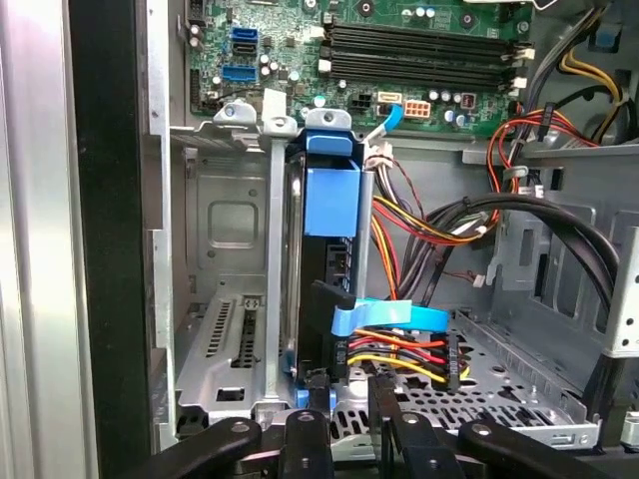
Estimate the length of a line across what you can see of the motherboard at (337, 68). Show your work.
Actual size ≈ 23.5 cm
Edge pixels: (189, 68), (524, 68)
Size in pixels = 524 − 189 = 335 px
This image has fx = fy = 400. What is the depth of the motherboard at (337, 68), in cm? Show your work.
Depth = focal length × actual size / size in pixels = 400 × 23.5 / 335 = 28.1 cm
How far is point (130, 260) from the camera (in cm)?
13.3
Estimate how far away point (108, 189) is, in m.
0.128
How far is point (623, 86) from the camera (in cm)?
32.4
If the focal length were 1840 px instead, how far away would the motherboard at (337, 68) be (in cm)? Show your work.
Depth = focal length × actual size / size in pixels = 1840 × 23.5 / 335 = 129.1 cm
